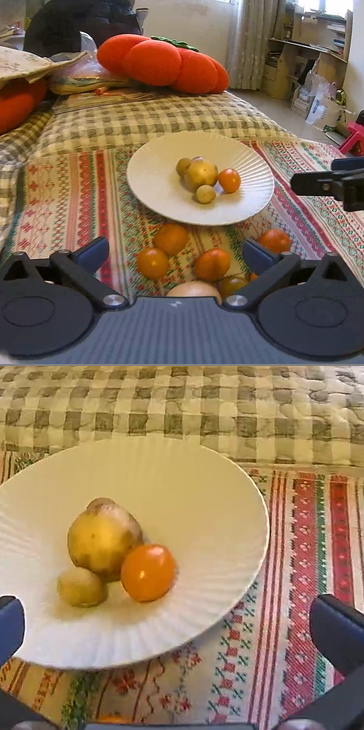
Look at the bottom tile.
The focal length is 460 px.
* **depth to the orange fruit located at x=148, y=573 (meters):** 0.275
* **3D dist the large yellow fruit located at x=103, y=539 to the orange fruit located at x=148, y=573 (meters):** 0.039
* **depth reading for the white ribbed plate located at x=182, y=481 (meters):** 0.344
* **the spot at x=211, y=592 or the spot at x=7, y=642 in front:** spot at x=7, y=642
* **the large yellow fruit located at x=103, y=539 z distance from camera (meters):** 0.289
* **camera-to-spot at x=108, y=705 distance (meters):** 0.251
